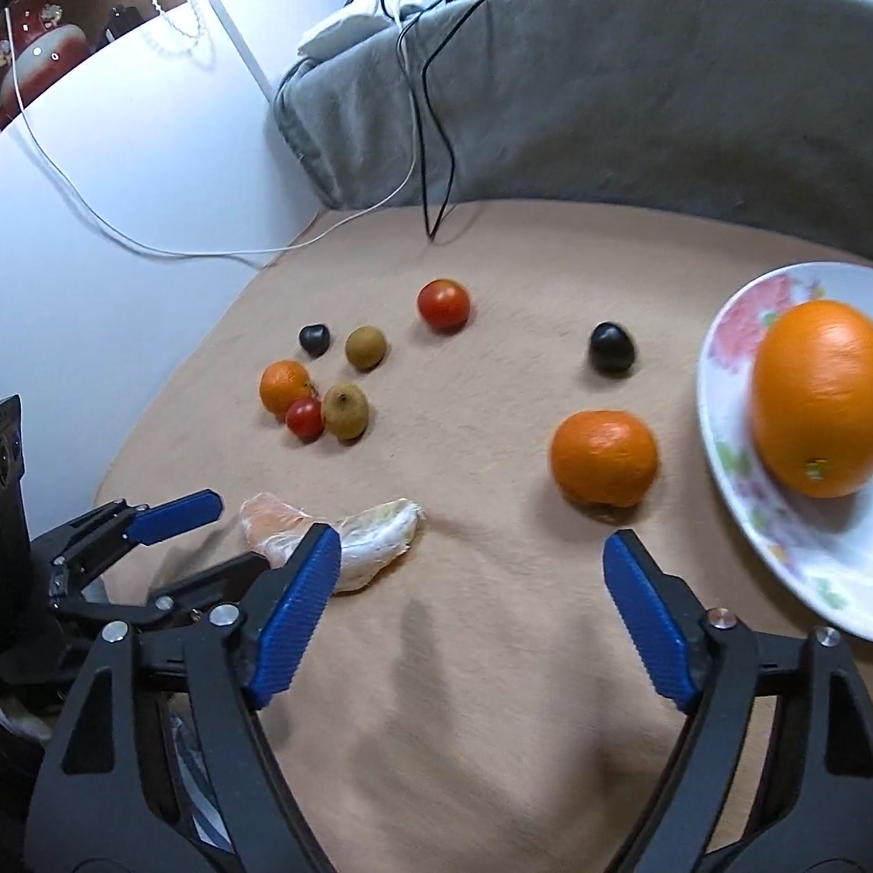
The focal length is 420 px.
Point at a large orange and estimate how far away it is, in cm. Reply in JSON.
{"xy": [604, 452], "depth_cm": 13.1}
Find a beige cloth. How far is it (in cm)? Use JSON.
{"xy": [473, 716], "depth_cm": 11.8}
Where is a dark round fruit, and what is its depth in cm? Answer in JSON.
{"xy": [611, 350], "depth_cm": 17.6}
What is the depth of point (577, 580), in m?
0.138
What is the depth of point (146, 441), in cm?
31.5
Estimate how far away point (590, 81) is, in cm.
19.2
